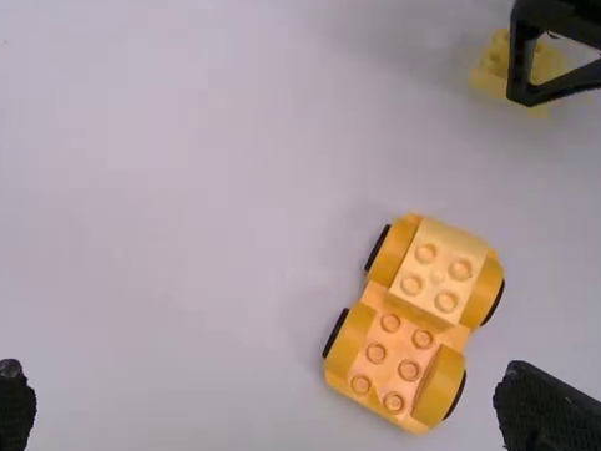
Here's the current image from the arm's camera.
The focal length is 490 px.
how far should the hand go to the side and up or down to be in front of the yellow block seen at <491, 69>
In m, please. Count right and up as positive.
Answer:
(0.135, 0.024)
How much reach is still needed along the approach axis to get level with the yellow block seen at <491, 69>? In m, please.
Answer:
0.218
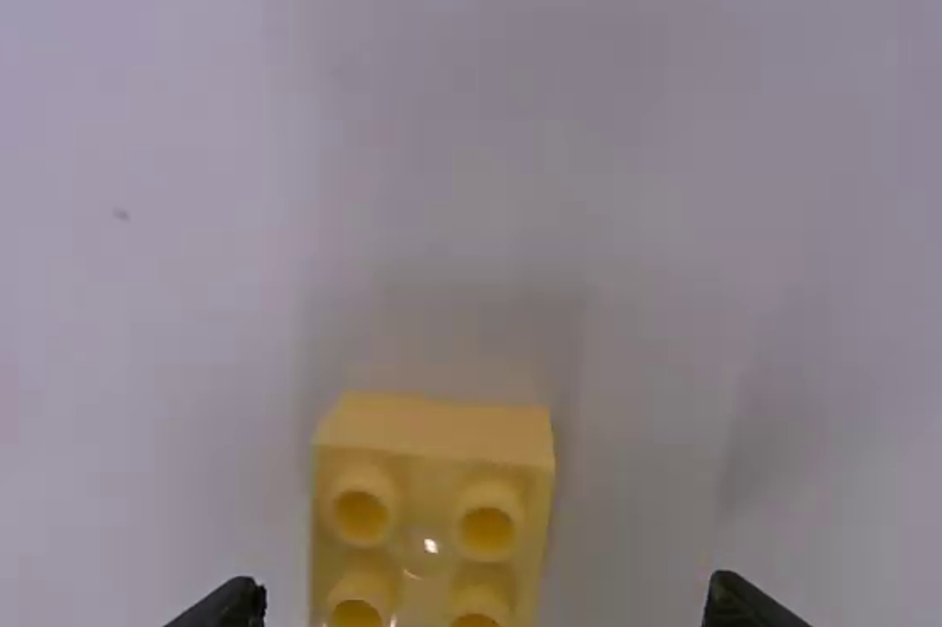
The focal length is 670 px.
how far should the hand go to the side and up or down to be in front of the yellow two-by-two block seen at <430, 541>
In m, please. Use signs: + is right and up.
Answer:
(-0.007, 0.014)
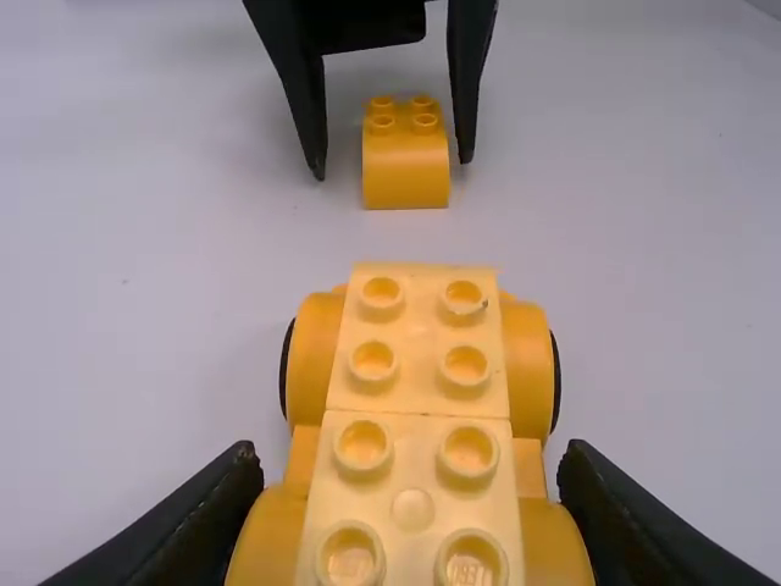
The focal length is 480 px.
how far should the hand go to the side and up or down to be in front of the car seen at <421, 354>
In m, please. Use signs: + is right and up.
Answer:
(0.003, 0.025)
